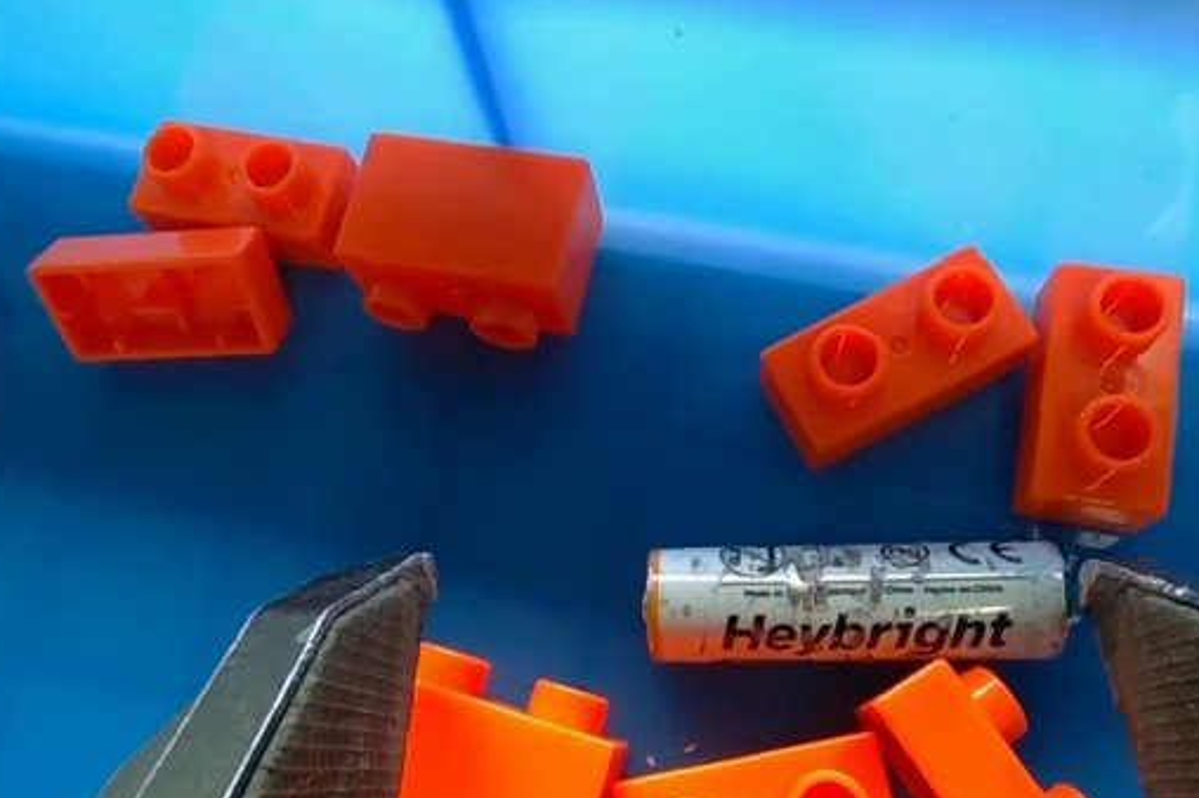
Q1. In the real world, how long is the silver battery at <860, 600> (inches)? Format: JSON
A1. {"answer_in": 2}

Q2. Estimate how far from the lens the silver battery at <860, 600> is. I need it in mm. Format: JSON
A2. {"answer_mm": 116}

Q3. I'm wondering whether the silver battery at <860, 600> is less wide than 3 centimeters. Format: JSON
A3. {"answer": true}

